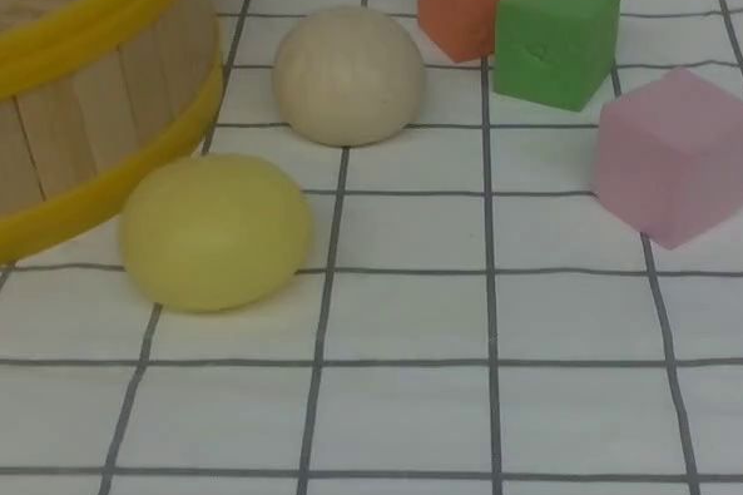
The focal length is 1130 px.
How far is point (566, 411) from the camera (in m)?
0.30
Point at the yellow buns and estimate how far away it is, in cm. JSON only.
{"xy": [213, 231], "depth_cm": 30.6}
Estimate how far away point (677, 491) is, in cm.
27.8
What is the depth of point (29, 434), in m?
0.30
